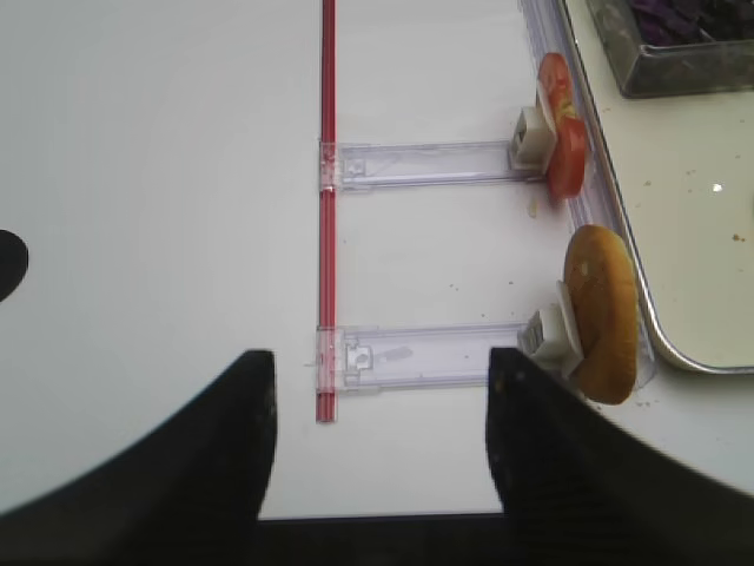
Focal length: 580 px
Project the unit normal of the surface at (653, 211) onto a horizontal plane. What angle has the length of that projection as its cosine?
88°
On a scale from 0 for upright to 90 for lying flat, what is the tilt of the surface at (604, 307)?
6°
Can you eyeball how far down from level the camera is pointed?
65°
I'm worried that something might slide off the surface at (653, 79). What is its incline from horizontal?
87°
